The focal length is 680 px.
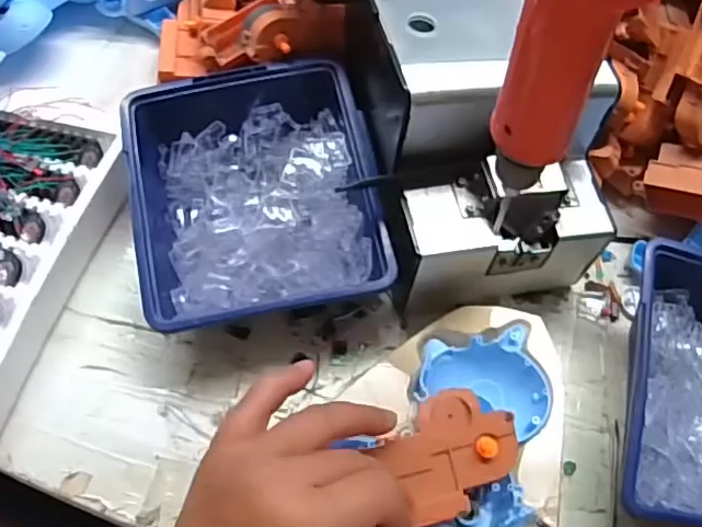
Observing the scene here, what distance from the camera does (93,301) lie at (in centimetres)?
42.5

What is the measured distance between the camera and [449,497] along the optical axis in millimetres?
303

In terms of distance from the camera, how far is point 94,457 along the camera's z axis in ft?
1.240

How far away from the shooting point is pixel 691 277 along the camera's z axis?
38.9cm

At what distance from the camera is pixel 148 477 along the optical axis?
0.368 metres

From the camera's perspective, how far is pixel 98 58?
0.540 metres

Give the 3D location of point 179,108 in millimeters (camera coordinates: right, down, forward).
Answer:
(-112, -107, 437)

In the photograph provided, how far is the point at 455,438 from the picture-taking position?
0.314 metres

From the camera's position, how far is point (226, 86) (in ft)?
1.388

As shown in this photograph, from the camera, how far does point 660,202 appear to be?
0.437 meters
